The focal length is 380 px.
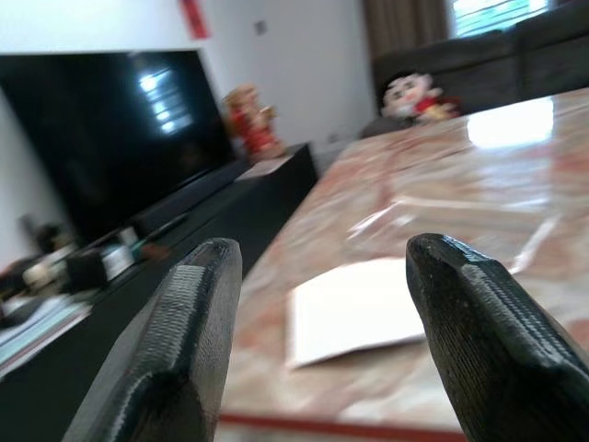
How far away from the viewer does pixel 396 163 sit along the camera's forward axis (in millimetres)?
699

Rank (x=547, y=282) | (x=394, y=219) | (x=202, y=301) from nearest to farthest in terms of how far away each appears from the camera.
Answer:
(x=202, y=301) → (x=547, y=282) → (x=394, y=219)

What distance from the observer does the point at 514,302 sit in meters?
0.06

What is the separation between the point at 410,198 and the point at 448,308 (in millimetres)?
458

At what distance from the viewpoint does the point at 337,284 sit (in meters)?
0.34

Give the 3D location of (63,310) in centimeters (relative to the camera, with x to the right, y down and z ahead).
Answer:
(-51.6, 20.5, 81.8)

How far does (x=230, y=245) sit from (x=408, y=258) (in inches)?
1.97

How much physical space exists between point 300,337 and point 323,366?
0.03m

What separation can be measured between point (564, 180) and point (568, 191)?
34 mm

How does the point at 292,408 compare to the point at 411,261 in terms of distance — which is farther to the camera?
the point at 292,408

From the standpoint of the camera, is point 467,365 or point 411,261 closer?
point 467,365

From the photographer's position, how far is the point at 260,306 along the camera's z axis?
0.38m

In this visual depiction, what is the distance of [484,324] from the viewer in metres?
0.06

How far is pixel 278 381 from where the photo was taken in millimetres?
276

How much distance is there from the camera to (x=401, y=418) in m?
0.22

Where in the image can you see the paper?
[360,309]

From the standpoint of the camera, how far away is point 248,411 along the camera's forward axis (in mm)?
262

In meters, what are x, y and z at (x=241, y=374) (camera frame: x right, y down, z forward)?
(-0.045, 0.125, 0.297)
